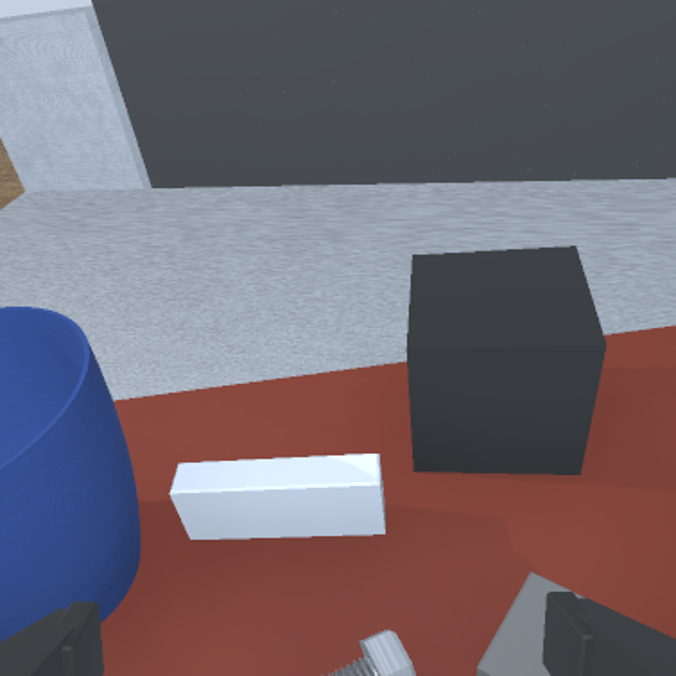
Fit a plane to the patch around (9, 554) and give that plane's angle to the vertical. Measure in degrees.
5°

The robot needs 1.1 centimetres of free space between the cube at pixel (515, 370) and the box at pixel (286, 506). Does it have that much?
yes

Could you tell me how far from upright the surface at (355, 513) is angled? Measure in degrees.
0°

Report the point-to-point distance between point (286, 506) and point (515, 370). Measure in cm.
8.6 centimetres

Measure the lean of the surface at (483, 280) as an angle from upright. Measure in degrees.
90°

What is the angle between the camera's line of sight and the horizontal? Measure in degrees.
36°

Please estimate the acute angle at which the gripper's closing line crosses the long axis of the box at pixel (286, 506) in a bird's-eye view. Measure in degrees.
6°

